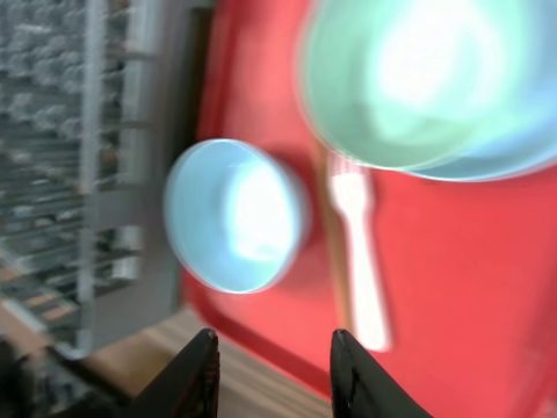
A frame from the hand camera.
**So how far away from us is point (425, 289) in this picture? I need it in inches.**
10.5 in.

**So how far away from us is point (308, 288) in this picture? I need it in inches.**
12.4 in.

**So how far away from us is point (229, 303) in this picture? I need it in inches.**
14.3 in.

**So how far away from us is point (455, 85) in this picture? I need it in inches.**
9.2 in.

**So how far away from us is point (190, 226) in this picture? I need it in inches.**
12.7 in.

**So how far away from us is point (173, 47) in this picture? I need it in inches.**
11.7 in.

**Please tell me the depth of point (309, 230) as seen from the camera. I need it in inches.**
11.9 in.

